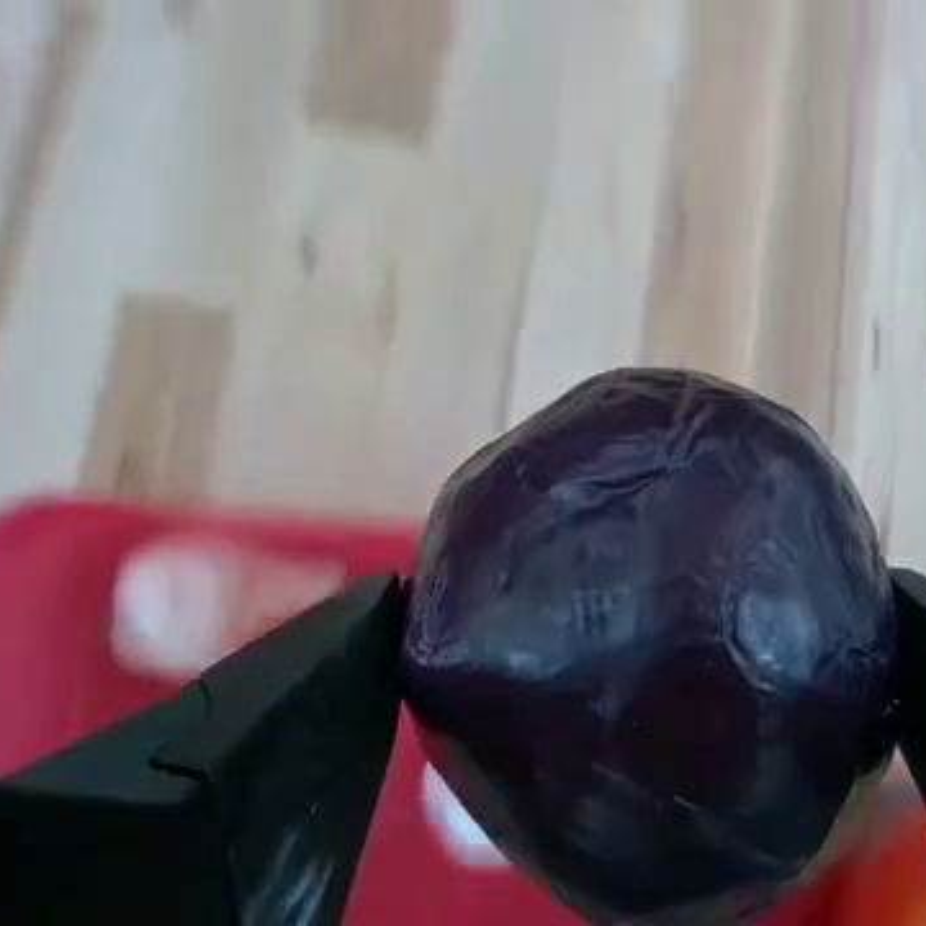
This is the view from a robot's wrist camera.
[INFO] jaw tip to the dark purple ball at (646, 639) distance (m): 0.025
